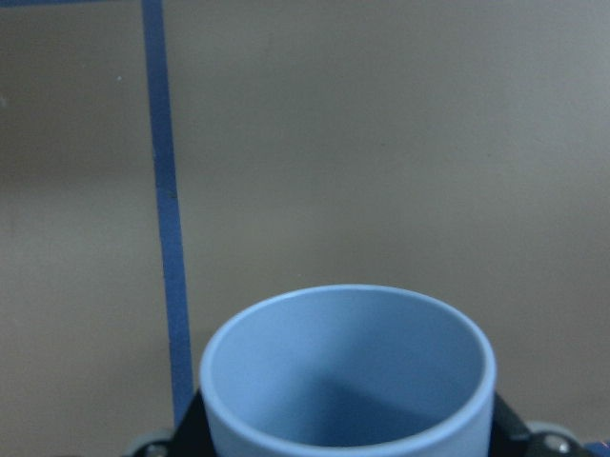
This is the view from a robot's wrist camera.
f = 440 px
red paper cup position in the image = not found
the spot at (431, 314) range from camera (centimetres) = 15.2
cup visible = yep
